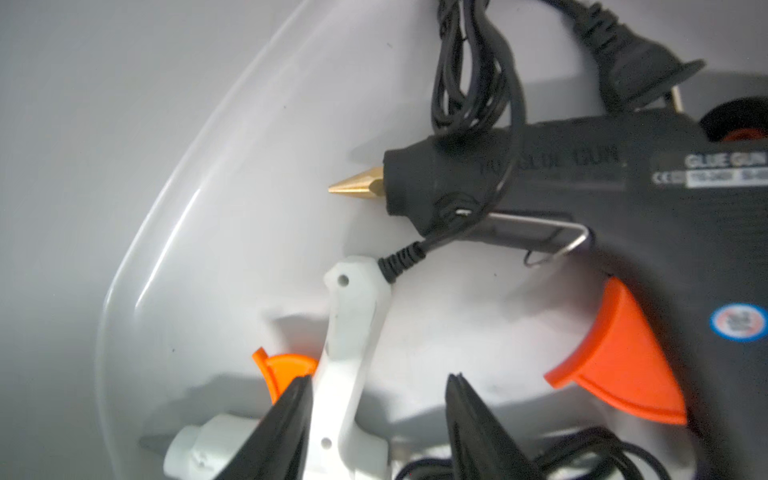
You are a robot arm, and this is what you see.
**If the small white glue gun located at x=353, y=332 slides right in the image, does the sideways gap between it and the black glue gun located at x=581, y=187 get smaller?**
Yes

**If this photo were cut into a left photo and a right photo, which one, right or left, would the black glue gun located at x=581, y=187 mostly be missing from?**
Left

**Does moving the light grey storage box located at x=166, y=166 to the image centre require increasing its x-coordinate?**
Yes

**With y pointing up, when moving the mouse from the small white glue gun located at x=353, y=332 to the black glue gun located at x=581, y=187, is the vertical offset negative or positive?**
Positive

